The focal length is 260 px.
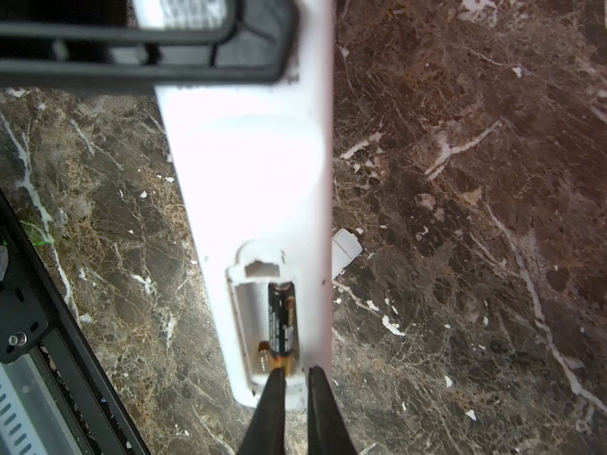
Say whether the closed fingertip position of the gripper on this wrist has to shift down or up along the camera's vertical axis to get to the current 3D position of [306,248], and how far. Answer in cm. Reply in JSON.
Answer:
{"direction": "up", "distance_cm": 4.7}

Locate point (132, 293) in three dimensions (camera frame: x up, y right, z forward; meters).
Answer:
(-0.061, -0.169, 0.243)

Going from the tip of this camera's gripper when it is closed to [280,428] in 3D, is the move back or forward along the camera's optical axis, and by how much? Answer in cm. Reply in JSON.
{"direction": "back", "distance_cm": 2.5}

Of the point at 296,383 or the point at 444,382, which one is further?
the point at 444,382

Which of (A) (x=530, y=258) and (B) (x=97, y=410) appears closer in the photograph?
(A) (x=530, y=258)

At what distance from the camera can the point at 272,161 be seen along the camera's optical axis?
0.241ft

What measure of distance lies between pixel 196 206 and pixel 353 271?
0.546 feet

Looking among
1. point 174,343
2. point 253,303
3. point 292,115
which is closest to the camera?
point 292,115

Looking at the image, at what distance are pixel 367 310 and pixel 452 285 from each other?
0.234 feet

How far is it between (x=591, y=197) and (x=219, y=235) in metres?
0.279

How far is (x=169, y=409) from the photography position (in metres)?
0.231

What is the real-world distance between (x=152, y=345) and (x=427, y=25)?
1.211 feet

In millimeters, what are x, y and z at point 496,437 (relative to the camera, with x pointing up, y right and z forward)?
(-154, 151, 200)

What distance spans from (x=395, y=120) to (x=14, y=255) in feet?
1.297

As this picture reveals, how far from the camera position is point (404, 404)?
0.209 meters

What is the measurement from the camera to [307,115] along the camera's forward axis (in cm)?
6.9

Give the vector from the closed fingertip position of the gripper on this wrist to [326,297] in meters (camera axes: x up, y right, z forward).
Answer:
(0.030, 0.013, 0.001)

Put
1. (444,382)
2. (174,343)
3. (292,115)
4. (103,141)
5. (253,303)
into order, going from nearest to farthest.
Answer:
(292,115) < (253,303) < (444,382) < (174,343) < (103,141)

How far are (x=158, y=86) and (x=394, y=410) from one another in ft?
0.830

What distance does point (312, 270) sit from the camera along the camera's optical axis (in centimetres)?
8.7

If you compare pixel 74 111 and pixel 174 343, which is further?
pixel 74 111

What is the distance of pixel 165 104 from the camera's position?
0.069 metres

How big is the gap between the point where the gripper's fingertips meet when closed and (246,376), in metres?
0.026

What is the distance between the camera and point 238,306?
0.308ft

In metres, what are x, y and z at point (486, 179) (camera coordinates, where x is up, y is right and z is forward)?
(0.036, 0.149, 0.215)

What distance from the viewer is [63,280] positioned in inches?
9.98

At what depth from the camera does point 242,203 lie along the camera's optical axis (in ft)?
0.257
